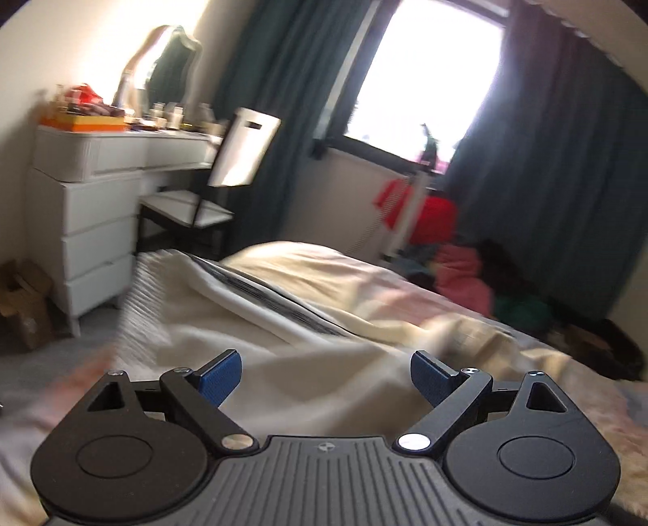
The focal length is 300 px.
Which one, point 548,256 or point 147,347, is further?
point 548,256

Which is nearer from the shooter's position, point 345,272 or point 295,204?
point 345,272

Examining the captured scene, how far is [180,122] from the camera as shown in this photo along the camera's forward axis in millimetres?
1338

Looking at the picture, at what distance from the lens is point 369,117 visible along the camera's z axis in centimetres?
164.4

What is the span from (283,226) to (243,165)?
68.3cm

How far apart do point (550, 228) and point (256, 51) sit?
2123 mm

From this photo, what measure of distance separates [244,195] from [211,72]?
2.942 ft

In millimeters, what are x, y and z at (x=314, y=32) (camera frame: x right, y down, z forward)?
(-87, -1572, 1411)

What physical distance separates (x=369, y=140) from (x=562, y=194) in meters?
1.219

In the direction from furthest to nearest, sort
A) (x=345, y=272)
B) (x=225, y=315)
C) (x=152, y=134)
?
(x=152, y=134) > (x=345, y=272) > (x=225, y=315)

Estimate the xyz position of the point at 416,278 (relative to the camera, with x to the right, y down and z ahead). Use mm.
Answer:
(433, -23, 1447)

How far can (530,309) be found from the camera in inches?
50.26

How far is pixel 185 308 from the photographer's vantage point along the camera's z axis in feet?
1.207

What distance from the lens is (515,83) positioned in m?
1.195

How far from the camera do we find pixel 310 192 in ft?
6.069

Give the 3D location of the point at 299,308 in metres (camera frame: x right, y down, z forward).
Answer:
(-0.043, 0.038, 0.442)

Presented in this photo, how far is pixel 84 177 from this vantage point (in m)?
0.697

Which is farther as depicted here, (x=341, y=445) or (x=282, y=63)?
(x=282, y=63)

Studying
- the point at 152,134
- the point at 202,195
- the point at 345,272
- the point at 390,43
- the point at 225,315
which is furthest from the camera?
the point at 390,43

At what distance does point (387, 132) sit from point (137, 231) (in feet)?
4.980

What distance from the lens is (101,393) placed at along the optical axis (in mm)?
72

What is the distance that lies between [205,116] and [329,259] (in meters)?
1.347

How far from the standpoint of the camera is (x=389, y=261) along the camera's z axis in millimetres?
1358
